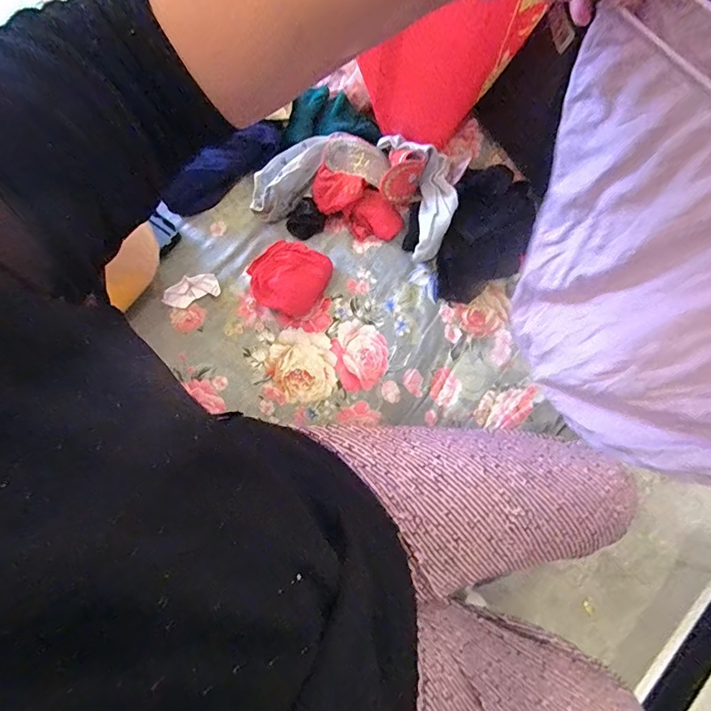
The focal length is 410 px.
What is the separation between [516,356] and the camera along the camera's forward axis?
1.767 ft

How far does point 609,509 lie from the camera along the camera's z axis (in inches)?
17.56

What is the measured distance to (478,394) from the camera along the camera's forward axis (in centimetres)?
54.4

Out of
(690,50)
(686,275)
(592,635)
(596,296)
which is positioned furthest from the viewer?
(592,635)

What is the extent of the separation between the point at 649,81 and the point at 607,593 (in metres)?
0.975

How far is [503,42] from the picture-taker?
468mm

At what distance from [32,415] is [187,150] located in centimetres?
17.0

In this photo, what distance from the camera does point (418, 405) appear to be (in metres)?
0.553

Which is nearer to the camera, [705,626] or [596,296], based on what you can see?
[596,296]

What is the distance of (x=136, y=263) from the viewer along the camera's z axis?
1.501 ft

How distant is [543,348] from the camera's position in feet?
1.390

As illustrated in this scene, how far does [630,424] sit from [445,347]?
0.233 m

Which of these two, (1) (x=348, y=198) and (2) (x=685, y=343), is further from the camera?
(1) (x=348, y=198)

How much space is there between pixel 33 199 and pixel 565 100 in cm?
34.8

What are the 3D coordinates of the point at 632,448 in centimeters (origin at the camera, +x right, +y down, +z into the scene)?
(24.9, 8.4, 36.7)

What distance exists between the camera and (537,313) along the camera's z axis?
0.430 metres

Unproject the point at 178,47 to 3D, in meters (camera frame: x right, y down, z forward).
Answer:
(-0.091, -0.159, 0.210)

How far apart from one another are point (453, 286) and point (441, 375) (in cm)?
12.3

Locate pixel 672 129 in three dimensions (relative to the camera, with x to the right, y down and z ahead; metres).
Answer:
(0.194, -0.138, 0.250)

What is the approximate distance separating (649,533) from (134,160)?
3.741ft

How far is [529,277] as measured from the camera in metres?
0.414

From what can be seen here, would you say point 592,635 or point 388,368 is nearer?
point 388,368

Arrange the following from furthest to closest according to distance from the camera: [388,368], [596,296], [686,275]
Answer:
[388,368] → [596,296] → [686,275]
